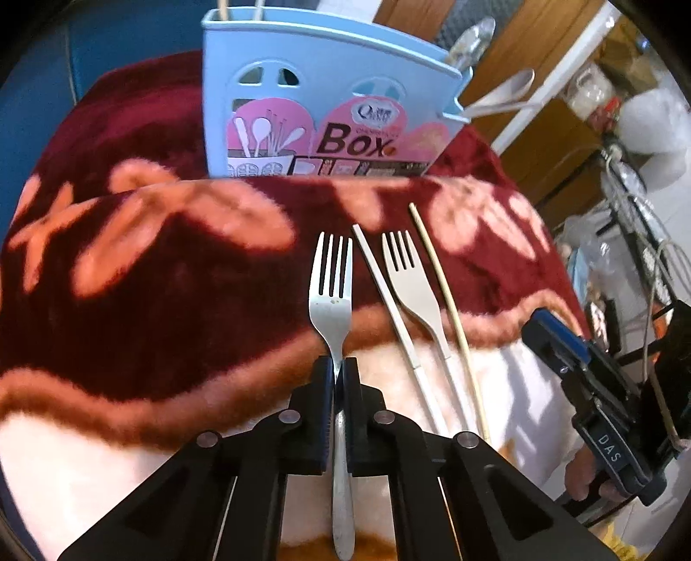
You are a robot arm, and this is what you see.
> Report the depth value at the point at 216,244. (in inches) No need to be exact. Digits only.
5
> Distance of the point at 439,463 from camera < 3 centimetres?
no
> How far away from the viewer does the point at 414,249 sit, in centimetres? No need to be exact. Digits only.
16
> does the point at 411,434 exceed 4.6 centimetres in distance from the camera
yes
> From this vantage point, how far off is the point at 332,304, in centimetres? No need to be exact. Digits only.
13
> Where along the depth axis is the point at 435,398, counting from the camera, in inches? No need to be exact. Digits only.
5
